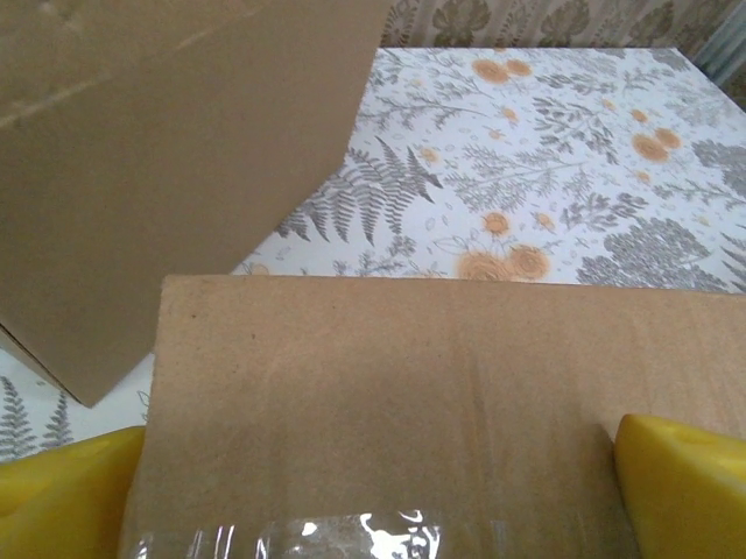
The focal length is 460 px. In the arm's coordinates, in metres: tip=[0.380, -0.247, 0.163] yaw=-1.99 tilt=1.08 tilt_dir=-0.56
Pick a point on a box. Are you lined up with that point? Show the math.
Box: at (396, 396)
Spot straight below the gripper: (385, 446)
Gap right in the picture: about 0.000 m
Gap up in the picture: about 0.007 m
Picture right, in the arm's axes = (cos(yaw), sin(yaw)) = (cos(-1.99), sin(-1.99)) = (-0.407, -0.913)
Picture up, in the arm's axes = (-sin(yaw), cos(yaw)) = (0.913, -0.407)
Move = gap right * picture right + gap up * picture up = 0.000 * (-0.407, -0.913) + 0.007 * (0.913, -0.407) = (0.006, -0.003) m
Target = tip + move = (0.380, -0.247) + (0.006, -0.003) = (0.386, -0.250) m
Length of the move = sqrt(0.006^2 + (-0.003)^2) = 0.007 m
Lined up (within 0.02 m)? 0.007 < 0.02, so yes
